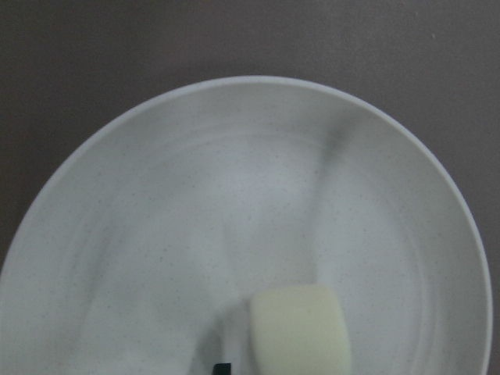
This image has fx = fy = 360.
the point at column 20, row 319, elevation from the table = 24 mm
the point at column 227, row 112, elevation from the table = 19 mm
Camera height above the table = 168 mm
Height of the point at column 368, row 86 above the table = 0 mm
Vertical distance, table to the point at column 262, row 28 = 0 mm
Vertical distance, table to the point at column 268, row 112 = 18 mm
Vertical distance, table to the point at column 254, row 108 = 20 mm
